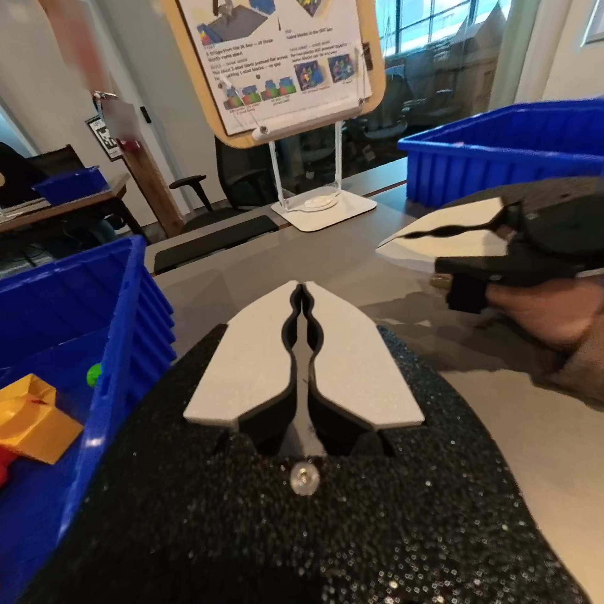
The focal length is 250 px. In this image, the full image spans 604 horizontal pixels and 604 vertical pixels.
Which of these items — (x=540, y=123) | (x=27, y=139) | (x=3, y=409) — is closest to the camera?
(x=3, y=409)

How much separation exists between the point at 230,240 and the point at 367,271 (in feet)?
1.011

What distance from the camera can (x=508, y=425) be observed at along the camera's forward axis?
174 mm

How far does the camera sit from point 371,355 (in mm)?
83

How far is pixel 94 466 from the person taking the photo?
10.3cm

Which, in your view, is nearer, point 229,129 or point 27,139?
point 229,129

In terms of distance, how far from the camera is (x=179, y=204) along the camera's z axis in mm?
3440

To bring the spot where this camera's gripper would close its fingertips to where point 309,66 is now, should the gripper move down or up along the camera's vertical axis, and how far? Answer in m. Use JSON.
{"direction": "up", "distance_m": 0.388}

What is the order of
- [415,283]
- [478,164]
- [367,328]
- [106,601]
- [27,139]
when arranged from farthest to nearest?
[27,139] → [478,164] → [415,283] → [367,328] → [106,601]

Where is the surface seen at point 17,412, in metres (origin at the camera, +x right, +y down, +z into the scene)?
(-0.213, 0.083, 0.189)

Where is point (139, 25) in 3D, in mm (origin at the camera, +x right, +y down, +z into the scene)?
(-1631, -2776, 2548)

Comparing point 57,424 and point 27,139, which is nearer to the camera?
point 57,424

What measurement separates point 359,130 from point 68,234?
10.841 feet

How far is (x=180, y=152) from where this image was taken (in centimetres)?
319.9

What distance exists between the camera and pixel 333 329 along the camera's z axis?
0.094 meters

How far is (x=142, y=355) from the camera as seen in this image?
213 millimetres

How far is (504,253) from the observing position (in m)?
0.163

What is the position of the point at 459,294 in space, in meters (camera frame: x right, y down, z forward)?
(0.127, -0.006, 0.205)

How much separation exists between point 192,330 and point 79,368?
13.5 cm

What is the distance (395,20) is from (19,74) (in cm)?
523.3

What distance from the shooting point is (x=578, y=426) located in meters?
0.165

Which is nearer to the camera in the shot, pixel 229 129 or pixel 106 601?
pixel 106 601

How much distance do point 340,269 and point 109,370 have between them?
283 mm

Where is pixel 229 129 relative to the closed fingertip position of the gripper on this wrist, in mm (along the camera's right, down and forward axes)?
(-119, -273, 271)

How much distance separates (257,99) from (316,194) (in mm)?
239

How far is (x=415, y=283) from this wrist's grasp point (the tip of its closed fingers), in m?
0.210

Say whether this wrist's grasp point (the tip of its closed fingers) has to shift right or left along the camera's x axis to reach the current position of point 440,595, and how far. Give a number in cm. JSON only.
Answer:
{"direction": "right", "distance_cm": 2.0}
